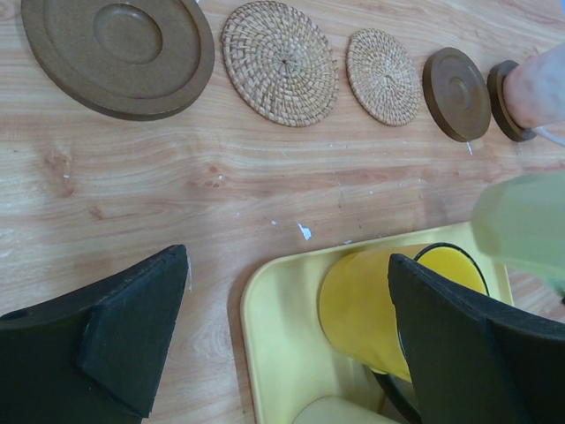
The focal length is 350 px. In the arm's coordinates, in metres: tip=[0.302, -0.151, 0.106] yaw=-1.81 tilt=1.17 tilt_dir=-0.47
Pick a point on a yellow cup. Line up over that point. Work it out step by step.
Yellow cup: at (356, 308)
Going straight down, the gripper lands at: (218, 270)
Error right in the image: about 0.078 m
Error up in the image: about -0.022 m
Image right, in the arm's axes = (cos(yaw), sin(yaw)) = (cos(-1.81), sin(-1.81)) = (-0.237, -0.972)
Image up, in the arm's axes = (-sin(yaw), cos(yaw)) = (0.972, -0.237)
Move = error right * image right + error up * image up = 0.078 * (-0.237, -0.972) + (-0.022) * (0.972, -0.237) = (-0.040, -0.071) m
Target = tip + move = (0.302, -0.151) + (-0.040, -0.071) = (0.262, -0.222) m
Length of the move = sqrt((-0.040)^2 + (-0.071)^2) = 0.081 m
Lined up before the move (within 0.02 m)? 0.081 >= 0.02, so no
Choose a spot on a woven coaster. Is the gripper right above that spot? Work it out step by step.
Woven coaster: at (281, 66)
Going straight down, the gripper lands at: (218, 270)
Error right in the image: about 0.035 m
Error up in the image: about 0.163 m
Image right, in the arm's axes = (cos(yaw), sin(yaw)) = (cos(-1.81), sin(-1.81)) = (-0.237, -0.972)
Image up, in the arm's axes = (-sin(yaw), cos(yaw)) = (0.972, -0.237)
Move = error right * image right + error up * image up = 0.035 * (-0.237, -0.972) + 0.163 * (0.972, -0.237) = (0.150, -0.073) m
Target = tip + move = (0.302, -0.151) + (0.150, -0.073) = (0.452, -0.224) m
Length of the move = sqrt(0.150^2 + (-0.073)^2) = 0.167 m
Lined up (within 0.02 m)? 0.167 >= 0.02, so no
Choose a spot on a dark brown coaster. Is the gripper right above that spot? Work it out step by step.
Dark brown coaster: at (134, 59)
Going straight down, the gripper lands at: (218, 270)
Error right in the image: about -0.069 m
Error up in the image: about 0.128 m
Image right, in the arm's axes = (cos(yaw), sin(yaw)) = (cos(-1.81), sin(-1.81)) = (-0.237, -0.972)
Image up, in the arm's axes = (-sin(yaw), cos(yaw)) = (0.972, -0.237)
Move = error right * image right + error up * image up = -0.069 * (-0.237, -0.972) + 0.128 * (0.972, -0.237) = (0.141, 0.037) m
Target = tip + move = (0.302, -0.151) + (0.141, 0.037) = (0.443, -0.114) m
Length of the move = sqrt(0.141^2 + 0.037^2) = 0.146 m
Lined up (within 0.02 m)? 0.146 >= 0.02, so no
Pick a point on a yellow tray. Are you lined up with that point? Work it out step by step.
Yellow tray: at (297, 368)
Going straight down, the gripper lands at: (218, 270)
Error right in the image: about 0.063 m
Error up in the image: about -0.065 m
Image right, in the arm's axes = (cos(yaw), sin(yaw)) = (cos(-1.81), sin(-1.81)) = (-0.237, -0.972)
Image up, in the arm's axes = (-sin(yaw), cos(yaw)) = (0.972, -0.237)
Move = error right * image right + error up * image up = 0.063 * (-0.237, -0.972) + (-0.065) * (0.972, -0.237) = (-0.078, -0.046) m
Target = tip + move = (0.302, -0.151) + (-0.078, -0.046) = (0.224, -0.197) m
Length of the move = sqrt((-0.078)^2 + (-0.046)^2) = 0.091 m
Lined up (within 0.02 m)? 0.091 >= 0.02, so no
